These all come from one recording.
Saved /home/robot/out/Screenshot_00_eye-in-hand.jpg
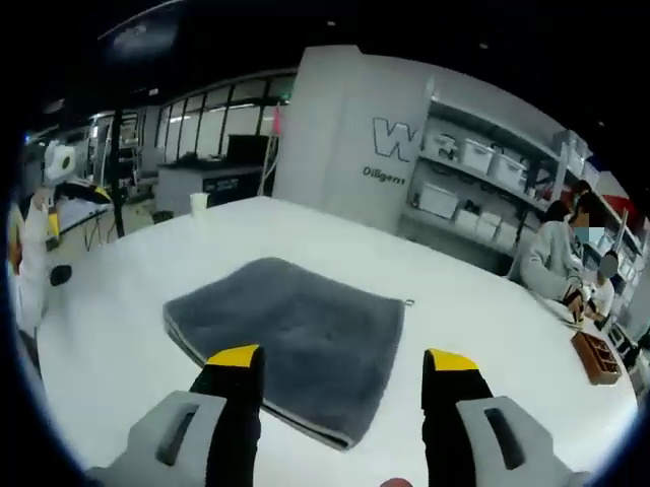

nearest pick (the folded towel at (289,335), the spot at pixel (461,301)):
the folded towel at (289,335)
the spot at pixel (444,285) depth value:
608 mm
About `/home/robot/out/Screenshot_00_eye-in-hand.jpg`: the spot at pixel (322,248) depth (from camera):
664 mm
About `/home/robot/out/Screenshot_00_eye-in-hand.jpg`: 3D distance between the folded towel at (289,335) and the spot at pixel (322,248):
370 mm
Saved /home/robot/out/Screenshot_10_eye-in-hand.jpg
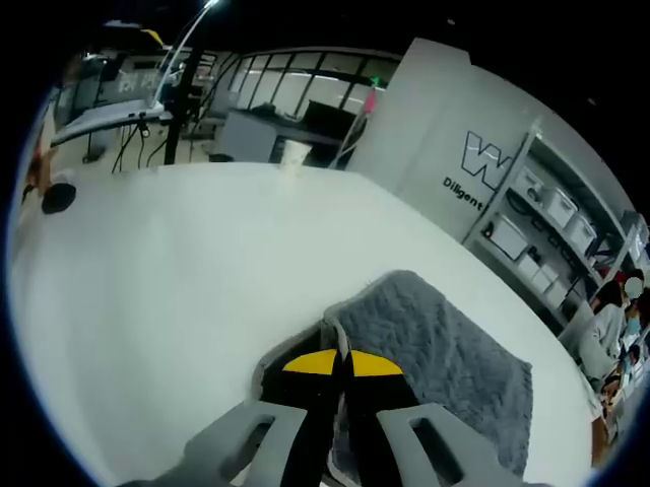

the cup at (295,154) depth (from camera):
526 mm
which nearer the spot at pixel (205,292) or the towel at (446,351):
the spot at pixel (205,292)
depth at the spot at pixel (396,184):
2371 mm
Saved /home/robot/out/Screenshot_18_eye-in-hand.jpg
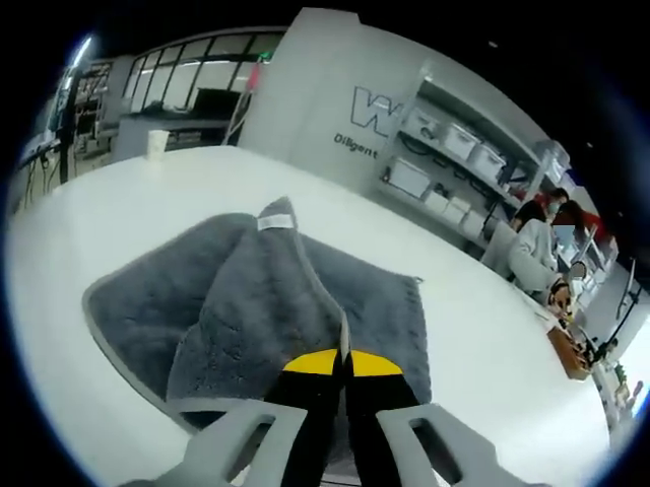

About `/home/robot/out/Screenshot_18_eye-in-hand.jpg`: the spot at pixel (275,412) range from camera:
60 mm
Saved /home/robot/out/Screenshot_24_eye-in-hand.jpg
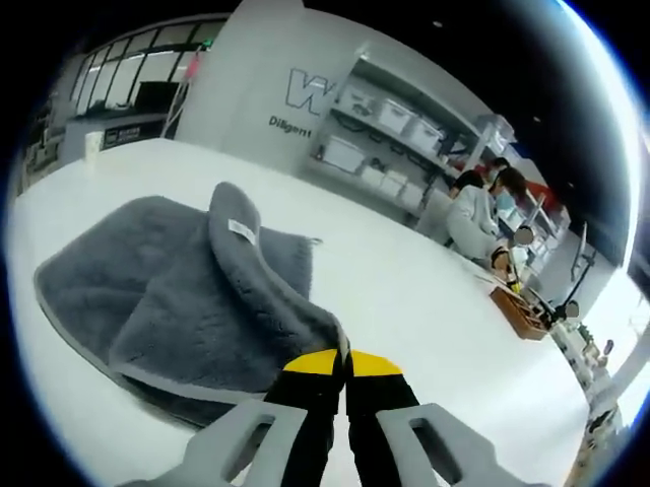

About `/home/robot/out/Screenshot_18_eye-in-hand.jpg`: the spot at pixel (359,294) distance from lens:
295 mm
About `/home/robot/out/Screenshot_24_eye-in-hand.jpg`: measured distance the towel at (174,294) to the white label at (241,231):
120 mm
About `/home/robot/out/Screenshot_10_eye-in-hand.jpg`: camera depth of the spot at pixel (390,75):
2381 mm
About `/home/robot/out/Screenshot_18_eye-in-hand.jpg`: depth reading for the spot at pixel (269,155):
2285 mm
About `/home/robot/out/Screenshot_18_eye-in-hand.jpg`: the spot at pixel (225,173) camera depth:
506 mm
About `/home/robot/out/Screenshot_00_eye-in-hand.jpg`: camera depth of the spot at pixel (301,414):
207 mm
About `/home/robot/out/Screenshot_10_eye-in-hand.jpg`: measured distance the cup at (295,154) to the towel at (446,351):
553 mm
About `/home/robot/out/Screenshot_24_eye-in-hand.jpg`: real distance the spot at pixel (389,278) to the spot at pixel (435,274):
241 mm
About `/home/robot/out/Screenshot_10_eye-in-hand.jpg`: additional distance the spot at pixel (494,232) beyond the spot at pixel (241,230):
1349 mm
